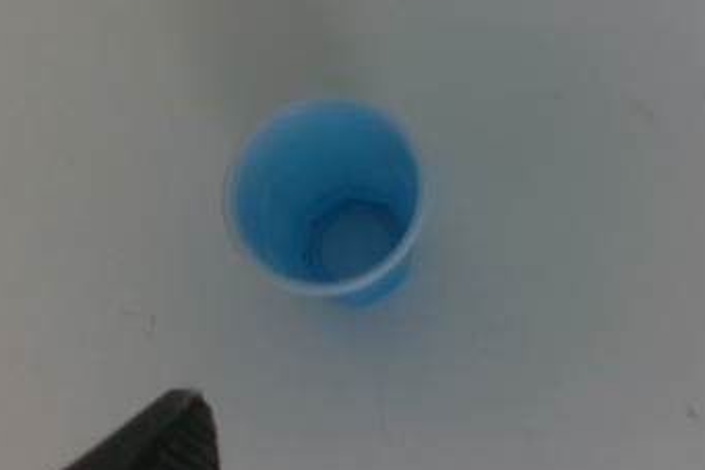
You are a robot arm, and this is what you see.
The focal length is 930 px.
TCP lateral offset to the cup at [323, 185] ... Left 6.3 cm.
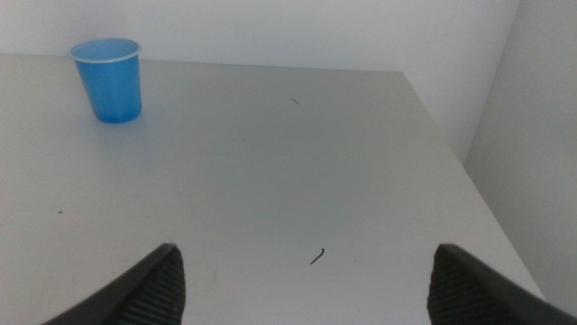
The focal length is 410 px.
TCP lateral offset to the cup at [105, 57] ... Left 21.1 cm.
